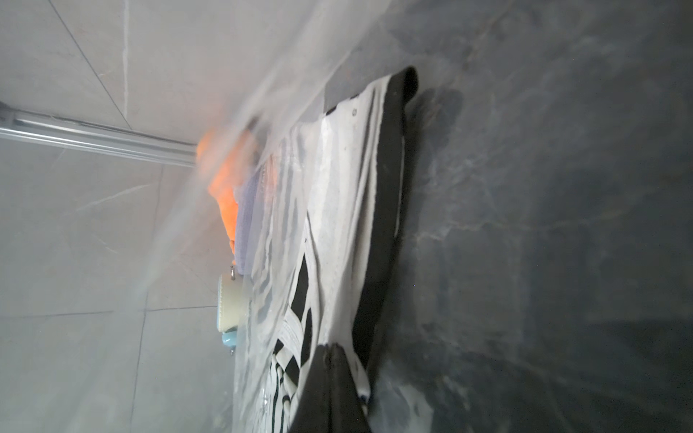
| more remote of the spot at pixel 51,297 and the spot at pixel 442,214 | the spot at pixel 51,297 |
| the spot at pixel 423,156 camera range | 8.4 cm |
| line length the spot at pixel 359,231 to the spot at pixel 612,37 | 7.4 cm |
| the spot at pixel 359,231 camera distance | 9.4 cm |
